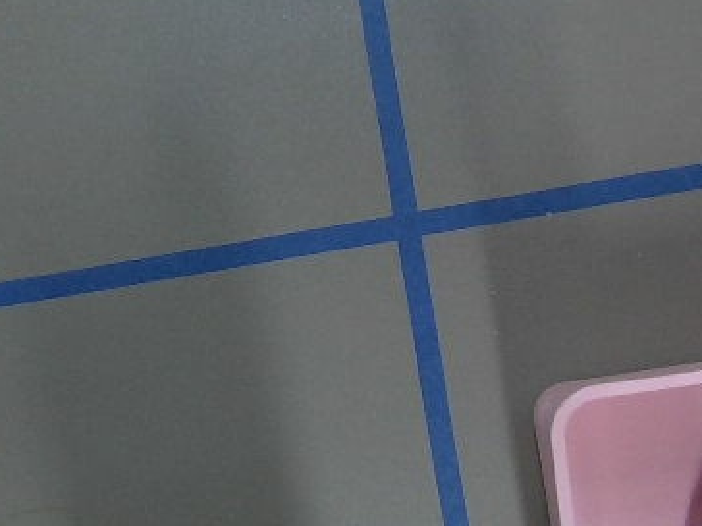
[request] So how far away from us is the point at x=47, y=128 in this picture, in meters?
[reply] 0.369 meters
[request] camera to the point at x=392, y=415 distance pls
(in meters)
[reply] 0.356 meters
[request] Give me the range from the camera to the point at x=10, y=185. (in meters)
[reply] 0.369 meters
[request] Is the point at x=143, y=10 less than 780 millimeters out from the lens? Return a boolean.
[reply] true
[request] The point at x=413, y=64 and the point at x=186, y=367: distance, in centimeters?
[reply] 15.3 centimeters
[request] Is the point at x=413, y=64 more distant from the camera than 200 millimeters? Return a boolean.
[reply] true
